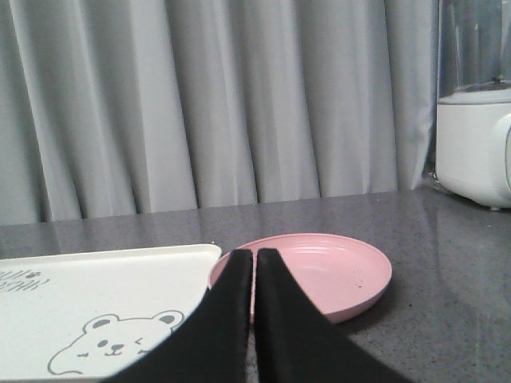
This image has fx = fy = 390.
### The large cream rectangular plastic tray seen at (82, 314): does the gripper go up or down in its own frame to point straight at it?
down

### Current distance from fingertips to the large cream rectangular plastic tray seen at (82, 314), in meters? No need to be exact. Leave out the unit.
0.39

